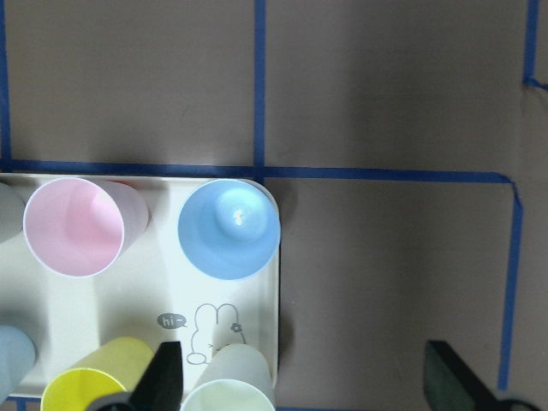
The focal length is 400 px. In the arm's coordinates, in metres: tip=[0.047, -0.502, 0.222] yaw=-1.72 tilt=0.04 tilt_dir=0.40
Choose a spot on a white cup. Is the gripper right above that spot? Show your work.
White cup: pixel (238, 367)
Going straight down, the gripper lands at: (296, 250)
Error right in the picture ≈ -0.050 m
Error up in the picture ≈ -0.086 m
Picture right, in the arm's axes = (cos(yaw), sin(yaw)) = (cos(-1.72), sin(-1.72)) = (-0.149, -0.989)
Picture up, in the arm's axes = (-sin(yaw), cos(yaw)) = (0.989, -0.149)
Move = error right × picture right + error up × picture up = -0.050 × (-0.149, -0.989) + (-0.086) × (0.989, -0.149) = (-0.078, 0.062) m
Goal = tip + move = (0.047, -0.502) + (-0.078, 0.062) = (-0.031, -0.440) m
Length of the move = √((-0.078)² + 0.062²) = 0.100 m
Lined up (within 0.02 m)? 0.100 ≥ 0.02, so no
